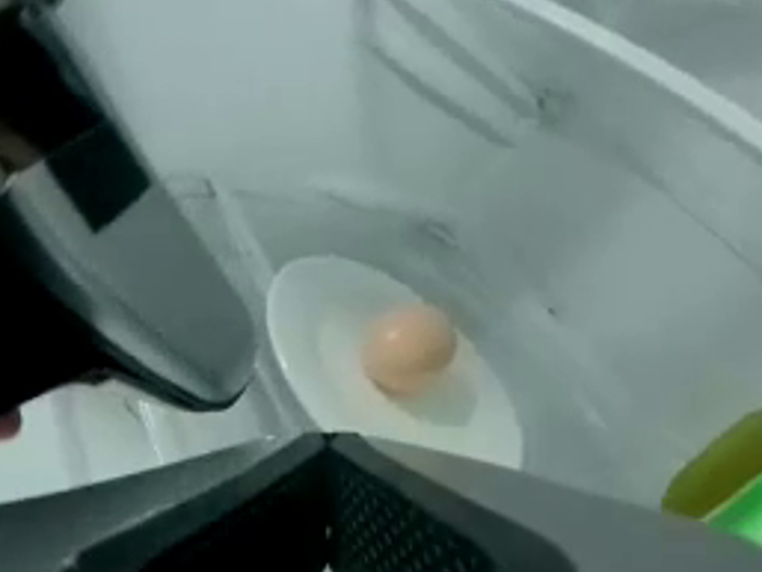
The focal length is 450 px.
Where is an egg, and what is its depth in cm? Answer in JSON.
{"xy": [410, 345], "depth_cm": 19.6}
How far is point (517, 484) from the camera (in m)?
0.076
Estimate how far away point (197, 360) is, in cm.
9.5
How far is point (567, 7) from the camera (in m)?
0.335
